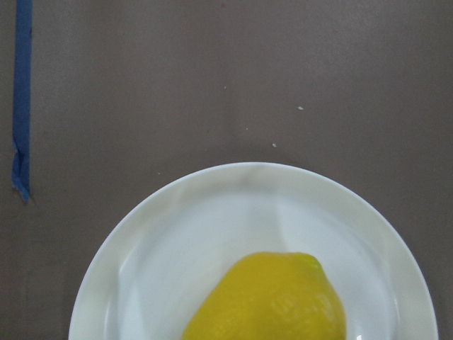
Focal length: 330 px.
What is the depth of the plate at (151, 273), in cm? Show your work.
Real size ≈ 15.7 cm
Edge pixels: (98, 251), (409, 251)
Size in the image = 409 - 98 = 311 px
Distance from the camera = focal length * real size / size in the image = 330 * 15.7 / 311 = 16.7 cm
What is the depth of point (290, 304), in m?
0.131
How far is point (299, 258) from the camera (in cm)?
14.6
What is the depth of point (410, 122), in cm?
19.5
